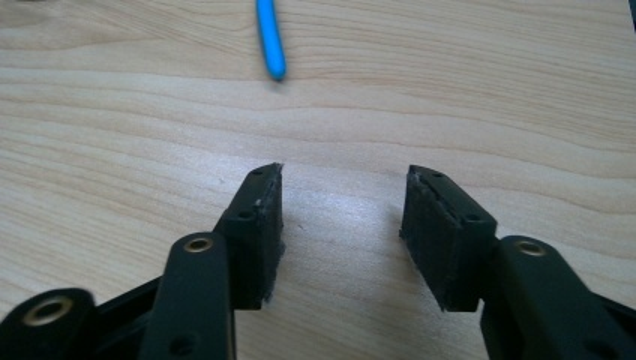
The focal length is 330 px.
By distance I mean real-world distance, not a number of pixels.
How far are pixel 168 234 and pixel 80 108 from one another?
0.237 feet

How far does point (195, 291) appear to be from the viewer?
5.4 centimetres

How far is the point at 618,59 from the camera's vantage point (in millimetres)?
150

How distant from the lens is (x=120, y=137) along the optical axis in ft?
0.42

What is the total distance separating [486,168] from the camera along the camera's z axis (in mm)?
123

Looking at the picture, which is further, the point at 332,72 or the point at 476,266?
the point at 332,72

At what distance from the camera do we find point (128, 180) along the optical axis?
0.12 meters

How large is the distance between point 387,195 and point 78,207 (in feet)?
0.36

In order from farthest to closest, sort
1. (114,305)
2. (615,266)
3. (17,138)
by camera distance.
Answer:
(17,138), (615,266), (114,305)

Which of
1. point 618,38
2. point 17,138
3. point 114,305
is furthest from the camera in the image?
point 618,38

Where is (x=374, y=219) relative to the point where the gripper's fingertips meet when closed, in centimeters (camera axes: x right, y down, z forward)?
(1.1, 0.7, 0.1)

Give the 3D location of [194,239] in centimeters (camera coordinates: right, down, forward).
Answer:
(-2.6, 1.2, 6.8)

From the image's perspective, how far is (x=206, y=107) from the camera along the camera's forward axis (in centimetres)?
13.5

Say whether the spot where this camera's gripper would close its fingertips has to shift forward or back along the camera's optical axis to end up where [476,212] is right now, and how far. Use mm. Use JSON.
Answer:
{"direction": "back", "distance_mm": 42}

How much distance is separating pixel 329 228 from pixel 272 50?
7.9 centimetres

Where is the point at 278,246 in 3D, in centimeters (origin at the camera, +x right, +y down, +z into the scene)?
(-1.2, 2.0, 9.7)

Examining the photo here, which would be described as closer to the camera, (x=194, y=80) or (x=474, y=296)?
(x=474, y=296)

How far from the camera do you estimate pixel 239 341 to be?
0.10 m

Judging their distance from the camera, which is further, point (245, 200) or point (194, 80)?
point (194, 80)

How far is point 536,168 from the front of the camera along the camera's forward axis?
0.403 feet

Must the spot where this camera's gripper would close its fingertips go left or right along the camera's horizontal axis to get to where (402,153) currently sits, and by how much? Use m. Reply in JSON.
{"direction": "right", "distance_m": 0.024}

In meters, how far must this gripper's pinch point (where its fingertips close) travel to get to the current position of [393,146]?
0.03

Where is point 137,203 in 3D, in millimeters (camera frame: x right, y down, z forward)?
(-64, 8, 115)

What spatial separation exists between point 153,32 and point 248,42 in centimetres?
4.7

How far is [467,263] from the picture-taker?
0.229 feet

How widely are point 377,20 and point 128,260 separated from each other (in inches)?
5.89

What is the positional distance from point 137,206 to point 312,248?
64 mm
